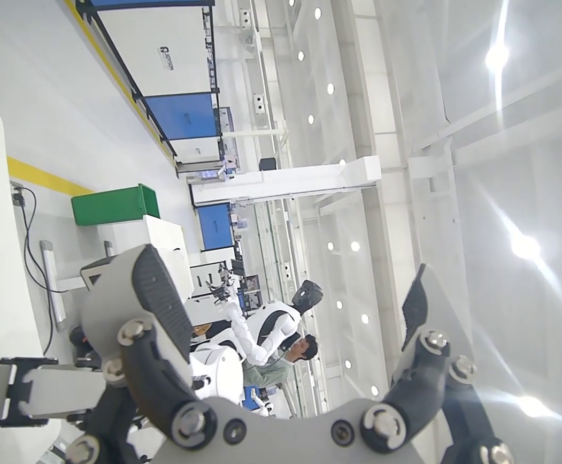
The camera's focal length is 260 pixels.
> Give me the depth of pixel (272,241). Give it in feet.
Roughly 23.3 feet.
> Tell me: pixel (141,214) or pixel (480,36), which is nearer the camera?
Pixel (141,214).
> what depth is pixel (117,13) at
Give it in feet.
Roughly 7.4 feet.
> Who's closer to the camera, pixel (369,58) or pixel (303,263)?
Pixel (369,58).
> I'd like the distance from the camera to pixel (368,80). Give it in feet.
Roughly 15.5 feet.
